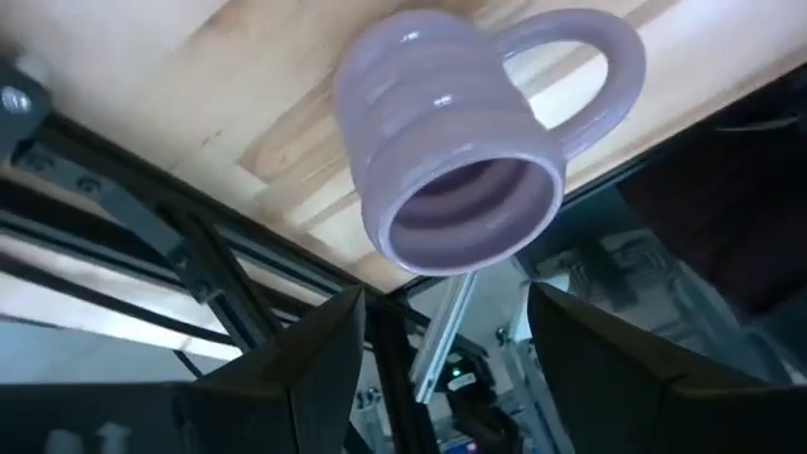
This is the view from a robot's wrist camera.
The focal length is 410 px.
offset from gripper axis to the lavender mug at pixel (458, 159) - 0.7 centimetres to the right, 3.1 centimetres up
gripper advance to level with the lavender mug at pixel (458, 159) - 4.0 centimetres
